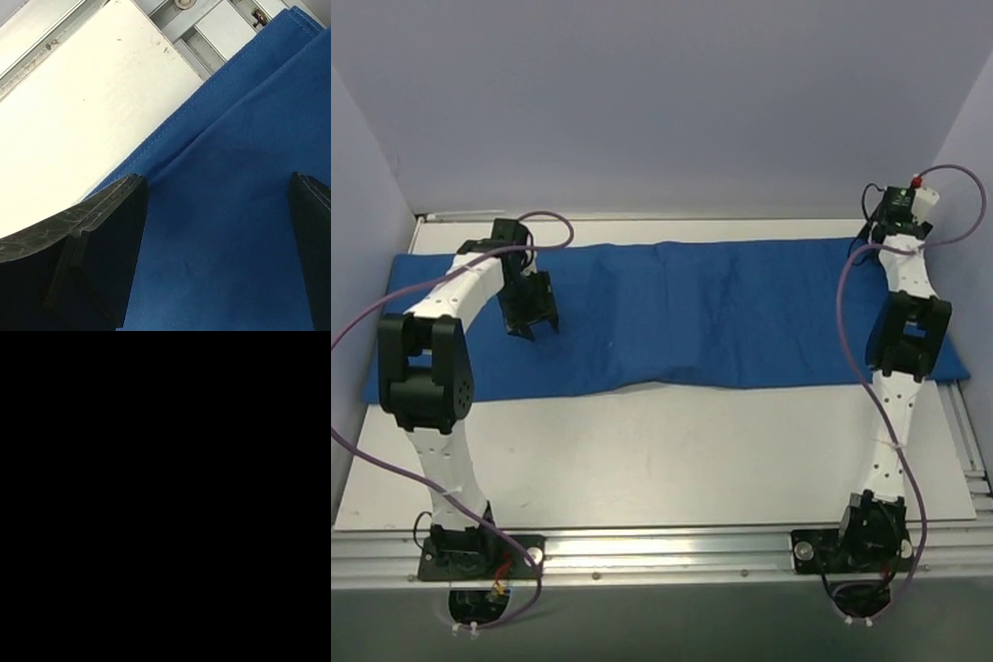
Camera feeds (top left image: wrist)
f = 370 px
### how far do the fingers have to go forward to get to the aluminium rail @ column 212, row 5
81 millimeters forward.

